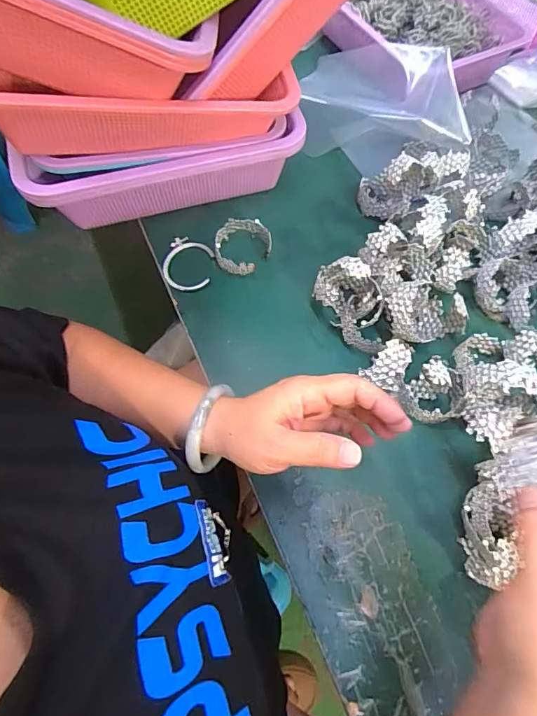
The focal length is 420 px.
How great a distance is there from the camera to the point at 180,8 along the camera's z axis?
1.041 ft

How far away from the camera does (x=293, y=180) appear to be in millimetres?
525

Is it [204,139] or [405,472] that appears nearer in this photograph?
[405,472]

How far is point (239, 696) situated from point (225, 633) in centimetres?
3.0

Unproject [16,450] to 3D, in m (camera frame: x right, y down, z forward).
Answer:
(-0.123, 0.045, 0.213)

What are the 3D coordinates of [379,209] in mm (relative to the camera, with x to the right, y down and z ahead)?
(132, -177, 482)

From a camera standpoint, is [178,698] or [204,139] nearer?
[178,698]

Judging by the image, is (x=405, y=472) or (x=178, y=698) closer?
(x=178, y=698)

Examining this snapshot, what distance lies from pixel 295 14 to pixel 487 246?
30.5 centimetres

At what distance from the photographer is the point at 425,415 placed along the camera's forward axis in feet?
1.24

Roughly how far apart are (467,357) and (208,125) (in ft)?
1.13

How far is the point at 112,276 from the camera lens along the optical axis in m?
1.44

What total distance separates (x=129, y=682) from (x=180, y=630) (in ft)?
0.12

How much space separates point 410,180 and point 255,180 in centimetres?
20.0

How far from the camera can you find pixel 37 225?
4.427 feet

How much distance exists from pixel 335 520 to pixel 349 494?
0.081 feet

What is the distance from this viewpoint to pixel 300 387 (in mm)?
285

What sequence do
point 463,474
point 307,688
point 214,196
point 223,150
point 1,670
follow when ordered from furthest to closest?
point 307,688 → point 214,196 → point 223,150 → point 463,474 → point 1,670

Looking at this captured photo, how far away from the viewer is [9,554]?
0.638ft

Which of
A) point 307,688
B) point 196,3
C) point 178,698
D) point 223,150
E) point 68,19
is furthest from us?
point 307,688

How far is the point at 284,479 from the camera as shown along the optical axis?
0.38 metres

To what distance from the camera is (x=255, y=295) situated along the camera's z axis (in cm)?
45.7

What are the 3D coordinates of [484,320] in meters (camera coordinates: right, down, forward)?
(0.239, -0.042, 0.449)
